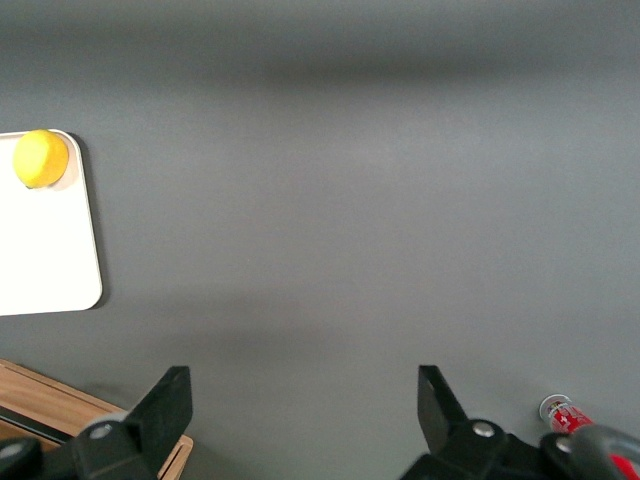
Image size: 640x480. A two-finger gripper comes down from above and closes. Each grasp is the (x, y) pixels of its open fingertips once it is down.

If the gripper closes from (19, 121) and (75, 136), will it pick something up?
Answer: No

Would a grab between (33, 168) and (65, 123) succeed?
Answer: No

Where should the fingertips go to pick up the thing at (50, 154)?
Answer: [[44, 191], [45, 127]]

